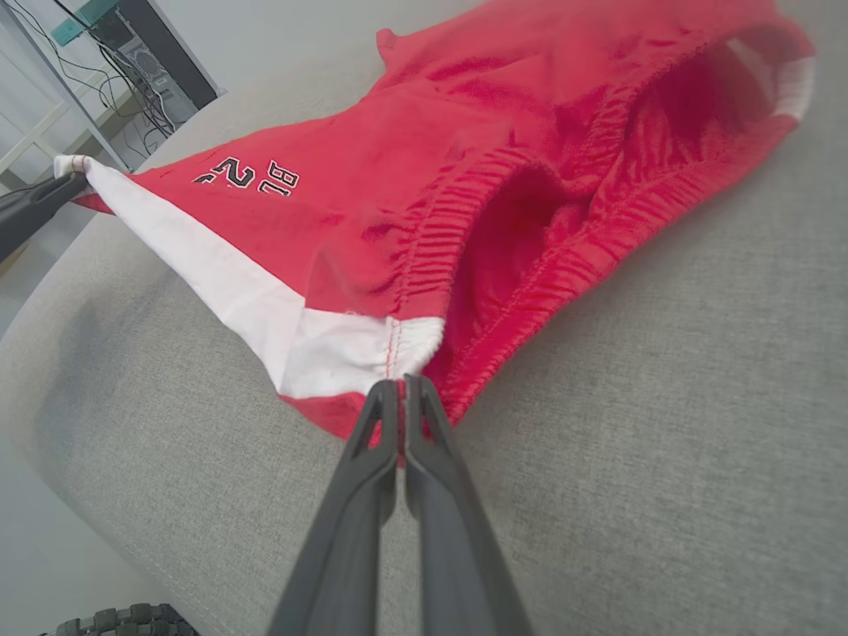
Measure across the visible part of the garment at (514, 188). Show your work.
True size: about 25.5 cm
Endpoints: (210, 308), (812, 72)
Size in the image = sqrt((812 - 210)^2 + (308 - 72)^2) = 647 px
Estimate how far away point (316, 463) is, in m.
0.172
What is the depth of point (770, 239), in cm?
13.8
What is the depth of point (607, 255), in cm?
13.6
